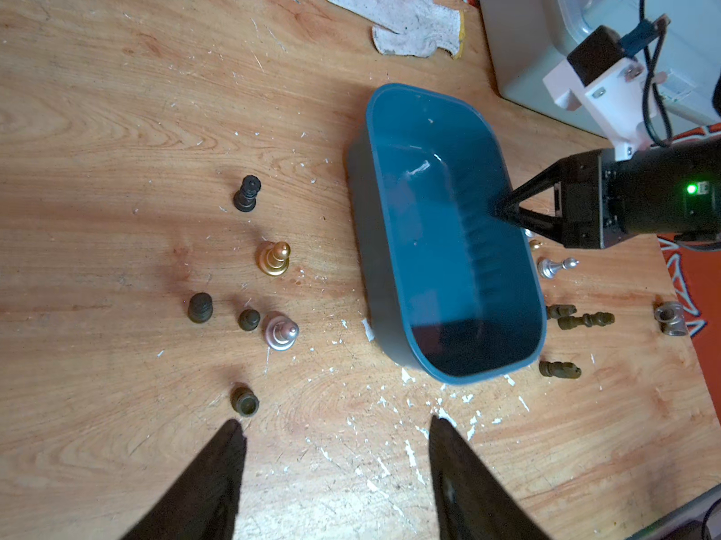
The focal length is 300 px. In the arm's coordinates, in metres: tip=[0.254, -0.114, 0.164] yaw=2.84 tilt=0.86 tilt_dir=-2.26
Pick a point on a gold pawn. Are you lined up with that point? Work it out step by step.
Gold pawn: pixel (275, 255)
Going straight down, the gripper lands at: (258, 397)
Offset right in the image ≈ 0.008 m
Offset up in the image ≈ 0.097 m
Image right, in the arm's axes = (cos(yaw), sin(yaw)) = (cos(2.84), sin(2.84)) = (-0.955, 0.297)
Image up, in the arm's axes = (-sin(yaw), cos(yaw)) = (-0.297, -0.955)
Move = offset right × image right + offset up × image up = 0.008 × (-0.955, 0.297) + 0.097 × (-0.297, -0.955) = (-0.036, -0.090) m
Goal = tip + move = (0.254, -0.114) + (-0.036, -0.090) = (0.218, -0.204) m
Distance to move = √((-0.036)² + (-0.090)²) = 0.097 m
Lined up (within 0.02 m)? 0.097 ≥ 0.02, so no
